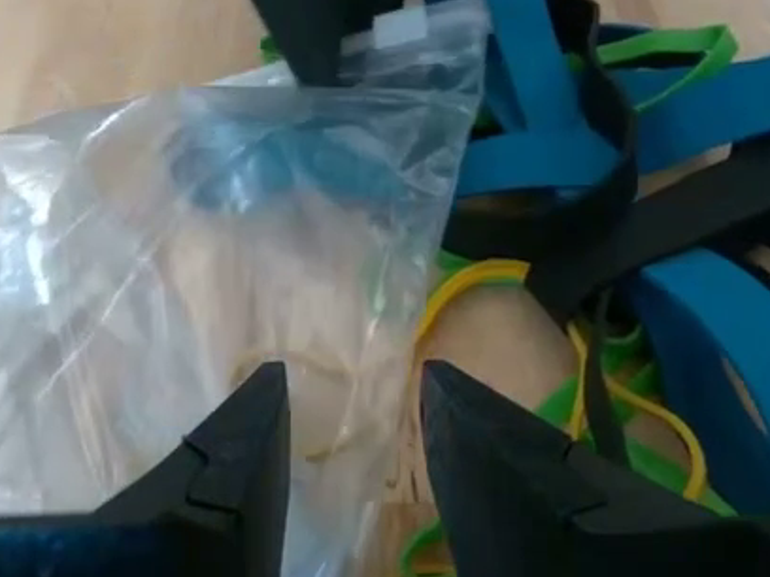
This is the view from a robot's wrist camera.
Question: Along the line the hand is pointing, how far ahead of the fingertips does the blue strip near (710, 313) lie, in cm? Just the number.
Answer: 1.3

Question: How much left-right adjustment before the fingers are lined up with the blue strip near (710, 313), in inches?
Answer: right 2.7

